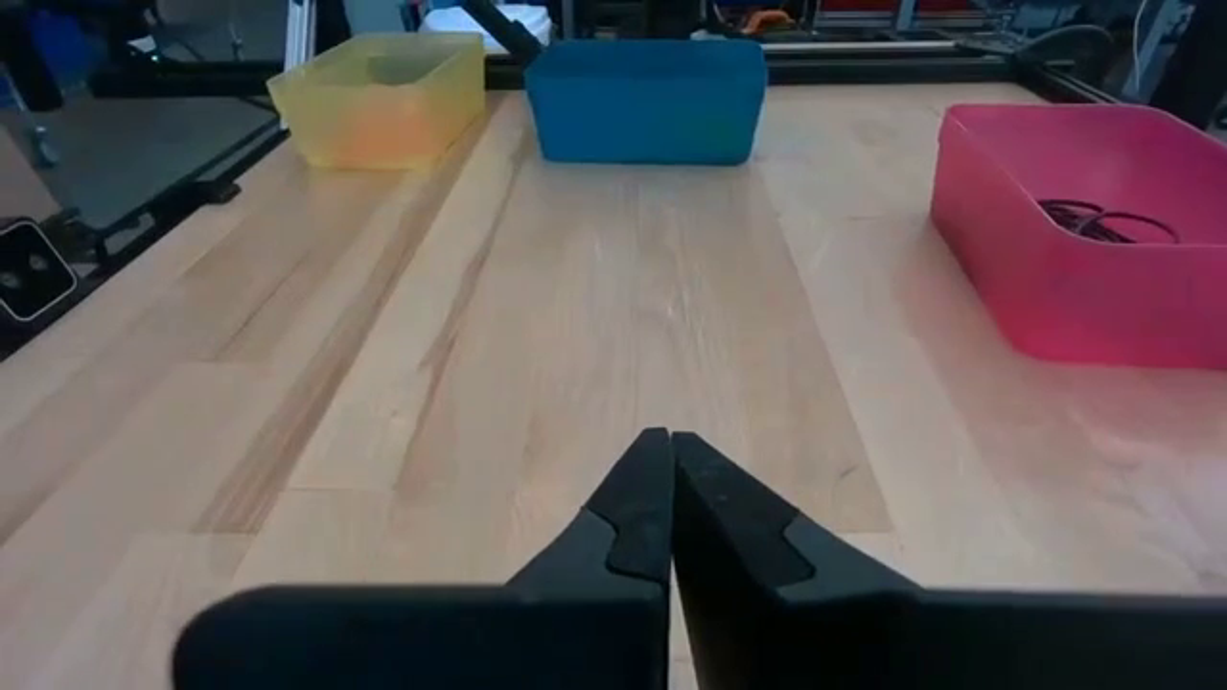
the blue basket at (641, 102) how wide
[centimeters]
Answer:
Maybe 17.3cm.
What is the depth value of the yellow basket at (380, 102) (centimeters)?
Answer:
Estimated at 46.5cm.
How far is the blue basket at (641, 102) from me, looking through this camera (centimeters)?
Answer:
It's about 46.3cm away.
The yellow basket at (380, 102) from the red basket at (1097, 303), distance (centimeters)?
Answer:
Just about 46.7cm.
